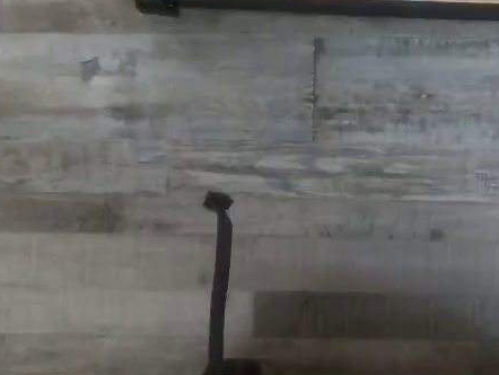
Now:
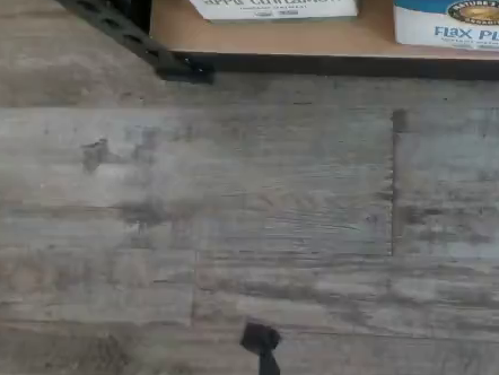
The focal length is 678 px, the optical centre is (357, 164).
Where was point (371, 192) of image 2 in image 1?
[298, 97]
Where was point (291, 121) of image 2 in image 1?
[239, 45]
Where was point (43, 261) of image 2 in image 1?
[51, 148]
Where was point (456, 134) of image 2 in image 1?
[359, 56]
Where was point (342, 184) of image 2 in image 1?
[277, 91]
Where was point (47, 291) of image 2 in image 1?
[55, 171]
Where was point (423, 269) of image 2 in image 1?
[335, 151]
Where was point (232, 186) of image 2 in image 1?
[195, 93]
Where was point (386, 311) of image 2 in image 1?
[309, 180]
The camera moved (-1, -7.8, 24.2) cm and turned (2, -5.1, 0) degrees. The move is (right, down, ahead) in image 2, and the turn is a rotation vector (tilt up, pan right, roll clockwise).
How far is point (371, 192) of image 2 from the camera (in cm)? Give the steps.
In image 1: (298, 97)
Lens distortion: small
Corrected for the turn = (298, 97) rotated by (-2, 5.1, 0) degrees = (359, 121)
Disparity in y = 121 - 192 = -71 px
Pixels from centre = 121 - 164 = -43 px
Depth = (focal length * move down - pixels from centre * move ahead) / disparity = (678 * (-7.8) - (-43) * 24.2) / (-71) = (-5288.4 - (-1040.6)) / (-71) = -4247.8 / (-71) = 59.8 cm
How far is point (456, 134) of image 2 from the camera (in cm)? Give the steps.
In image 1: (359, 56)
Lens distortion: small
Corrected for the turn = (359, 56) rotated by (-2, 5.1, 0) degrees = (419, 80)
Disparity in y = 80 - 134 = -54 px
Pixels from centre = 80 - 164 = -84 px
Depth = (focal length * move down - pixels from centre * move ahead) / disparity = (678 * (-7.8) - (-84) * 24.2) / (-54) = (-5288.4 - (-2032.8)) / (-54) = -3255.6 / (-54) = 60.3 cm
